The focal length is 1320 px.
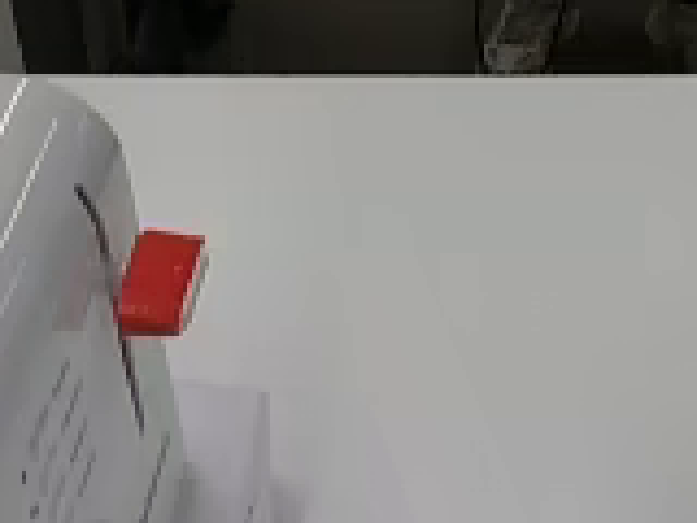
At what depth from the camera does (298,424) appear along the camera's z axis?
589 millimetres

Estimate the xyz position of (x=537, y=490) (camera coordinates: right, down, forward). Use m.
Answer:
(0.078, 0.095, 0.565)

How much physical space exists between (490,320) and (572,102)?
0.182 m

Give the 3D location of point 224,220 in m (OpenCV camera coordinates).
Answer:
(-0.065, -0.022, 0.689)

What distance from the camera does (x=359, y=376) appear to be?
1.997 feet

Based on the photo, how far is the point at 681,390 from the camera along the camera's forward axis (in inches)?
23.82

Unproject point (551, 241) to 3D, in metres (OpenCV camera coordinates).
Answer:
(0.101, -0.010, 0.676)

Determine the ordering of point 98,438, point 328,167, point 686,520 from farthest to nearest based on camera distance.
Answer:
point 328,167
point 686,520
point 98,438

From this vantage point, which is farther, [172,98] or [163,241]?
[172,98]

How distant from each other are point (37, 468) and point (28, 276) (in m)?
0.050

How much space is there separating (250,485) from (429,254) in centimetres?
20.5

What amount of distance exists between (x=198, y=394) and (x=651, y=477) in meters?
0.193

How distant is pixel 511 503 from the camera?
560 millimetres

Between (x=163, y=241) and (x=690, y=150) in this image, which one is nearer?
(x=163, y=241)

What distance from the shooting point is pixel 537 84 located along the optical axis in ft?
2.535

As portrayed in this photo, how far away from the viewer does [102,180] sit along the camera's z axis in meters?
0.384

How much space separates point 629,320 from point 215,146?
0.806 feet

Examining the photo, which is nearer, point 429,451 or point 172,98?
point 429,451

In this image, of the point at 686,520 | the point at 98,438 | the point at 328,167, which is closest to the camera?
the point at 98,438

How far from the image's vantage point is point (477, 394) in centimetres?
60.1

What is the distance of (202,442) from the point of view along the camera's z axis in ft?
1.678

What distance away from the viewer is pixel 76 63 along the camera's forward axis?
131.7 cm

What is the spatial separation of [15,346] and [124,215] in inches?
3.36
